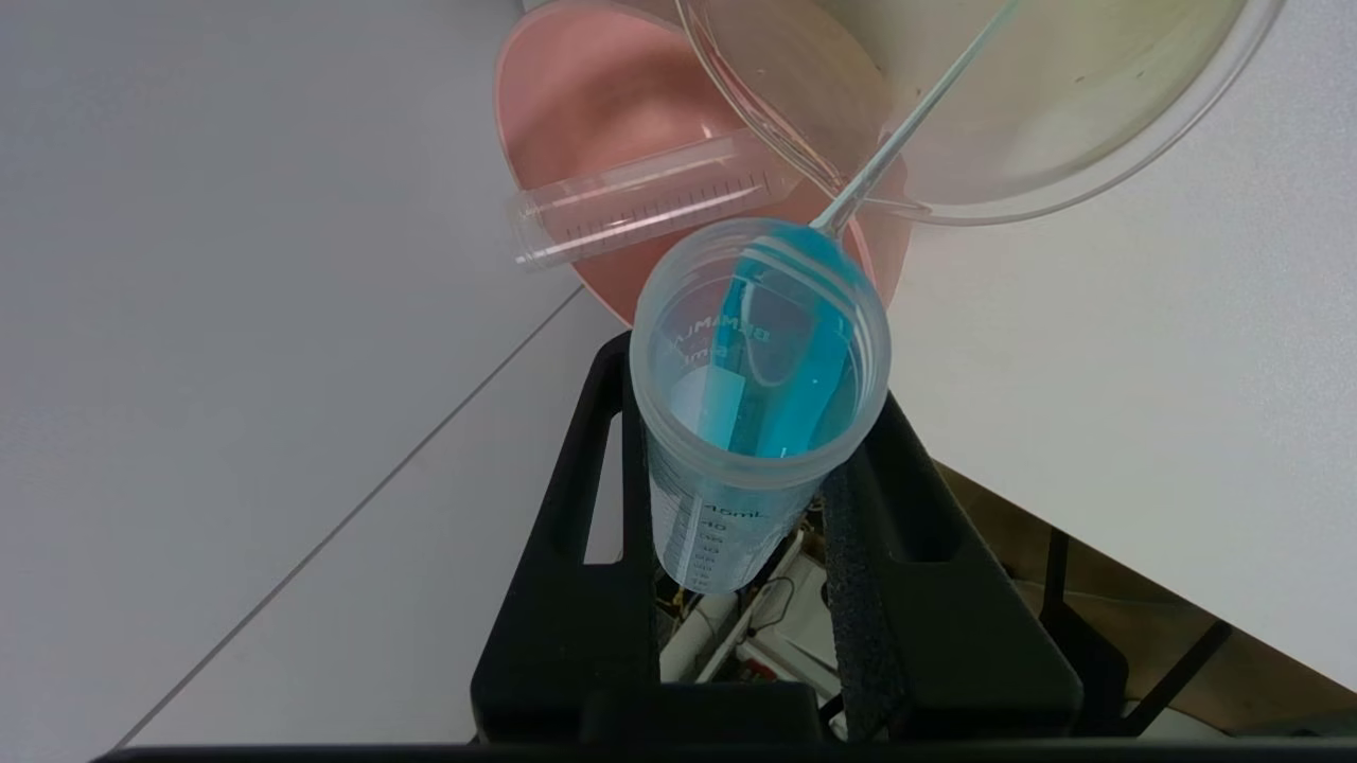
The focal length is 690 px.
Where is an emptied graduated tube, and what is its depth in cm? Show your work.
Pixel: (586, 215)
Edges: (640, 160), (661, 234)
Size in pixels = sqrt((661 - 640)^2 + (234 - 160)^2) = 77 px
True size: about 2.9 cm
Depth = focal length * true size / size in pixels = 690 * 2.9 / 77 = 26.0 cm
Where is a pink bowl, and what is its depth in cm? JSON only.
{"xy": [610, 99], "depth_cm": 25.9}
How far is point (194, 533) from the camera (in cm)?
29.9
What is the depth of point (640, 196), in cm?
25.0
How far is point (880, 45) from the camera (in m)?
0.22
